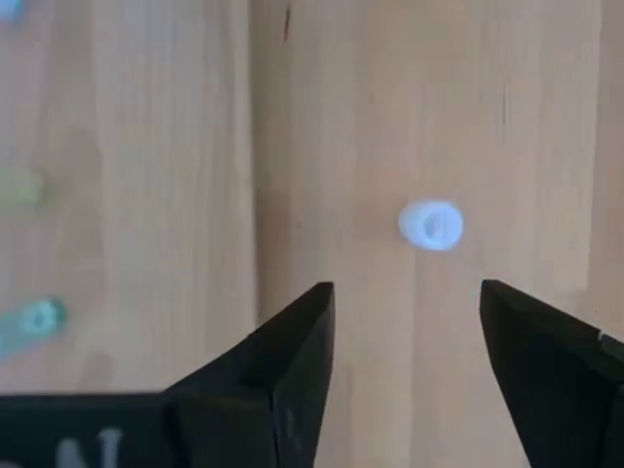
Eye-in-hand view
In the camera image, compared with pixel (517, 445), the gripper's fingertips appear higher.
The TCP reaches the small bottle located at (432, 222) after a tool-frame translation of 3.1 cm to the right, 3.0 cm down and 15.3 cm forward.
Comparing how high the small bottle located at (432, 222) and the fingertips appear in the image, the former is higher.
